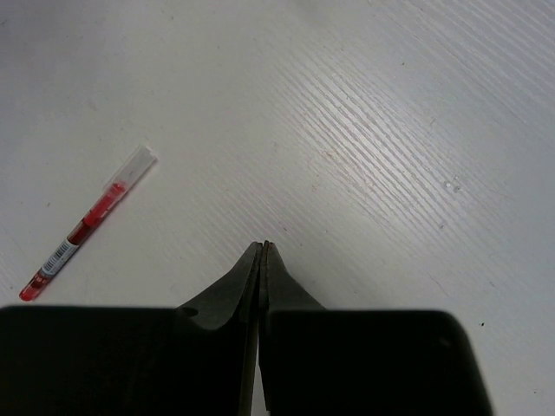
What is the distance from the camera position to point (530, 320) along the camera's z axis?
0.599ft

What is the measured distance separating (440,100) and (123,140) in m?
0.20

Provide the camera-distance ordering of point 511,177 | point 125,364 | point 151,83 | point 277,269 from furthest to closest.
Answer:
point 151,83
point 511,177
point 277,269
point 125,364

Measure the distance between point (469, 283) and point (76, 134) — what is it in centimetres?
27.4

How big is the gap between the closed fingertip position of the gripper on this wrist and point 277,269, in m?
0.04

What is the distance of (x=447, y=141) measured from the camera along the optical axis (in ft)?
0.63

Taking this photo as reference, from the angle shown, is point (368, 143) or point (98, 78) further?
point (98, 78)

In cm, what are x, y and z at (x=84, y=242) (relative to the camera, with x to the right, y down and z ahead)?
(-13.7, 2.1, 23.9)

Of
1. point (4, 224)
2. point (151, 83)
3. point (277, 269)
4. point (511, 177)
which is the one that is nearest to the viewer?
point (277, 269)

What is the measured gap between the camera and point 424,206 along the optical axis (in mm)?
194

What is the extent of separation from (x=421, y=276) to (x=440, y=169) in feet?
0.20

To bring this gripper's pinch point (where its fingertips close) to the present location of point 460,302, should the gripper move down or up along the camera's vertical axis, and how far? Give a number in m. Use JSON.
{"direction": "down", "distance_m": 0.033}

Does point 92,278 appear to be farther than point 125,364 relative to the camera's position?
Yes

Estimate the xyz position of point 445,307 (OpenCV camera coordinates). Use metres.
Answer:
(0.095, 0.053, 0.191)

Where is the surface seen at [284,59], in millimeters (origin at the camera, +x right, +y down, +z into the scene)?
(4, -96, 212)

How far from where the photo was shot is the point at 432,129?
0.19 metres

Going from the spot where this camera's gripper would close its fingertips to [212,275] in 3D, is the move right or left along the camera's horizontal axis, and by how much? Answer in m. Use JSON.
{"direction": "left", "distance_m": 0.036}

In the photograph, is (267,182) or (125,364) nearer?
(125,364)

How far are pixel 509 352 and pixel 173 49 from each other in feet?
0.90

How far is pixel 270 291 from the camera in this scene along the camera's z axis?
0.09 metres

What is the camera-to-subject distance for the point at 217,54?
221 mm

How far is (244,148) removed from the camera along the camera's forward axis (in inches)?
8.51

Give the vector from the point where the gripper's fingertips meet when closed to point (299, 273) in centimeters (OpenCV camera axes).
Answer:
(2.0, 2.0, 5.9)

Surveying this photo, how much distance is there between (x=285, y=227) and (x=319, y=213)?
2.2 centimetres

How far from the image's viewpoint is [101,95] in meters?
0.24

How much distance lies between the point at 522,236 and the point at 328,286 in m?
0.11

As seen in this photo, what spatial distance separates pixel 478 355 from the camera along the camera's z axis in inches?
7.37
